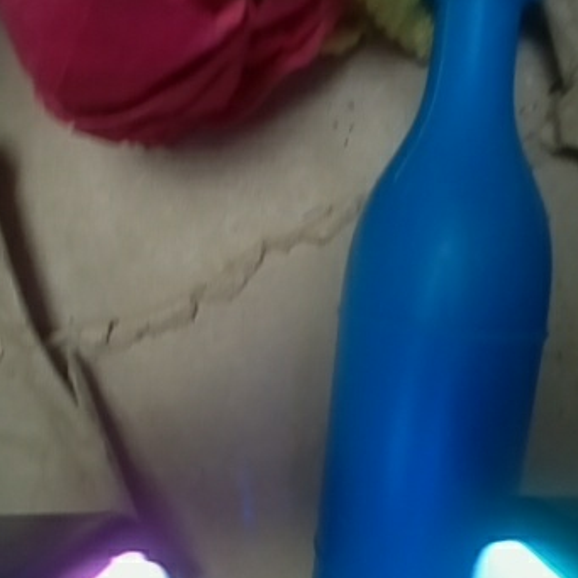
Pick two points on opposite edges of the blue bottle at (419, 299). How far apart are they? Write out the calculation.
Actual span ≈ 3.2 cm
Opposite edges: (344, 291), (547, 313)
Apparent span = √((547 − 344)² + (313 − 291)²) = 204 px
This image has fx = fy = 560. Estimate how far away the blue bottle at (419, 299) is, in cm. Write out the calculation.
Distance from the camera = focal length × actual span ÷ apparent span = 560 × 3.2 ÷ 204 = 8.8 cm
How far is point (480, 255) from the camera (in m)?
0.082
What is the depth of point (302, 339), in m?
0.112
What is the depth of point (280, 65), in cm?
9.1
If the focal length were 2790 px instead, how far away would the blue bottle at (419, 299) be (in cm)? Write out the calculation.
Distance from the camera = focal length × actual span ÷ apparent span = 2790 × 3.2 ÷ 204 = 43.8 cm
